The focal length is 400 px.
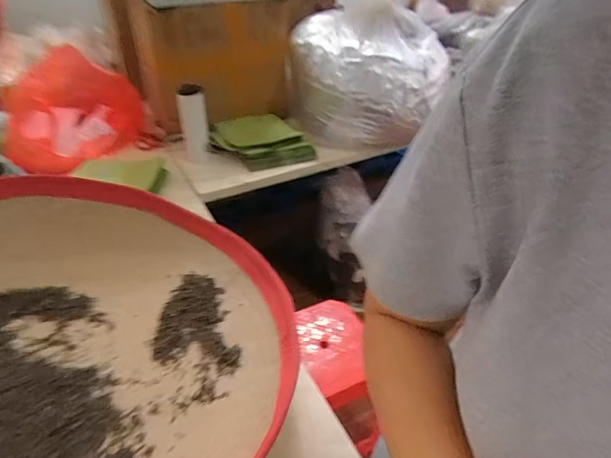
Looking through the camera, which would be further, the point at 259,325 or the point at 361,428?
the point at 361,428

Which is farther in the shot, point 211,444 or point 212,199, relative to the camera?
point 212,199

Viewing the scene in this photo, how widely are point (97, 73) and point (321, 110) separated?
755 millimetres

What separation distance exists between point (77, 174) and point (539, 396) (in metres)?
1.112

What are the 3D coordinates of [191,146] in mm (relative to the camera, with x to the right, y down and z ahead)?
(-345, -246, 1195)

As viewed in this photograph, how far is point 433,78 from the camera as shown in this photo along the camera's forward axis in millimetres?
1270

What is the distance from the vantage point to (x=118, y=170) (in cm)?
105.3

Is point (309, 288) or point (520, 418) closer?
point (520, 418)

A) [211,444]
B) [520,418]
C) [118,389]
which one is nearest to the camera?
[520,418]

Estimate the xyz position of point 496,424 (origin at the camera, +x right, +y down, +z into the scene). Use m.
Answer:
(0.107, 0.111, 0.228)

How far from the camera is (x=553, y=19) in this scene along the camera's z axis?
17.8 centimetres

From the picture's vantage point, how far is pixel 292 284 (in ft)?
5.209

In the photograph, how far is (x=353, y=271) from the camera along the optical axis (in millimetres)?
1612

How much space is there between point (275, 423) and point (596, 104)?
447 millimetres

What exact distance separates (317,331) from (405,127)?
0.695m

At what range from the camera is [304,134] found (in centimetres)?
128.2

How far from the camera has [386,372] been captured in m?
0.334

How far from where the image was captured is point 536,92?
0.614 feet

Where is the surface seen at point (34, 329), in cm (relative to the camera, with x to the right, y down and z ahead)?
(-50.6, 18.8, 70.3)

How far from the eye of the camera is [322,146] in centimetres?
126.3

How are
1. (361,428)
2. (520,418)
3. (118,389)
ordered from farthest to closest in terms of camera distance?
(361,428) > (118,389) > (520,418)

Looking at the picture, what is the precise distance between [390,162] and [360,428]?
4.002ft

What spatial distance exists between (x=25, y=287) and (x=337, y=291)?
1096 mm
